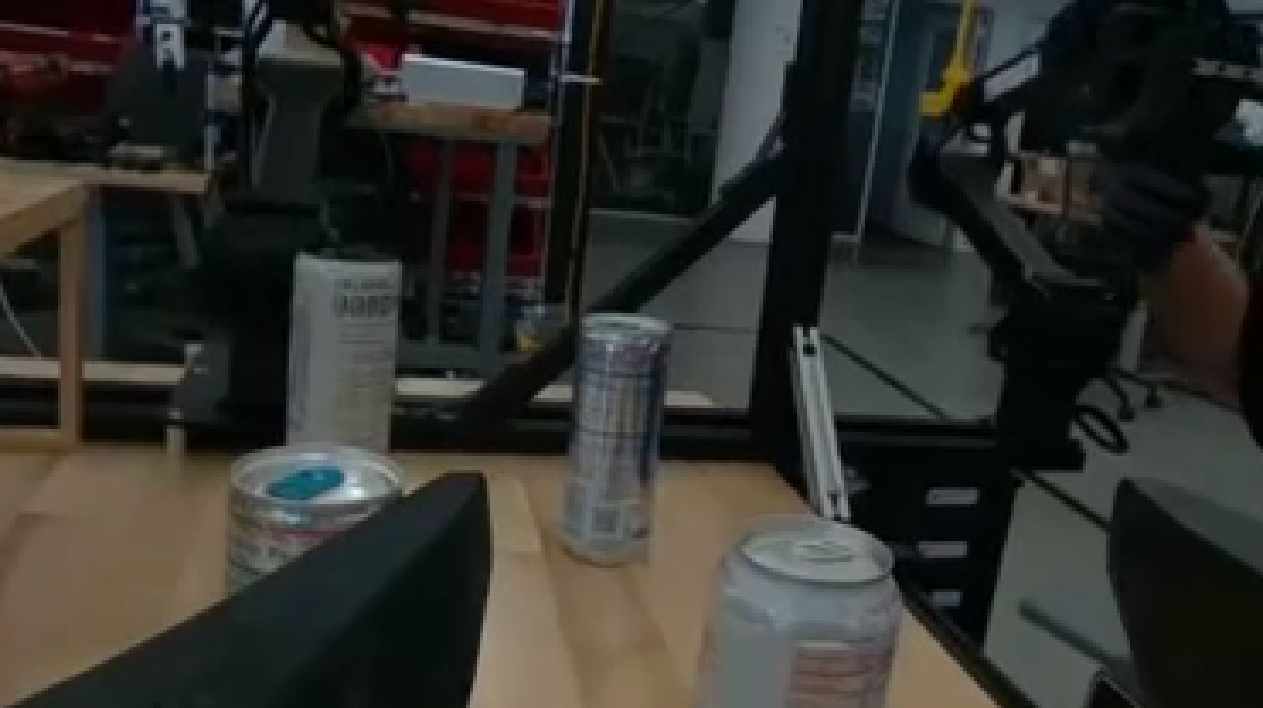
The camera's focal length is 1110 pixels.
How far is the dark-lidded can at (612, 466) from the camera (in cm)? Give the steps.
Actual span ~ 14.2 cm
Endpoints: (604, 563), (625, 315)
Span in the image = sqrt((625 - 604)**2 + (563 - 315)**2) = 249 px
Depth = focal length * actual span / span in the image = 1110 * 14.2 / 249 = 63.3 cm
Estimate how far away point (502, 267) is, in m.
3.327
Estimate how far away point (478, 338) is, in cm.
354.9
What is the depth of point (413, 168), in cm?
355.8
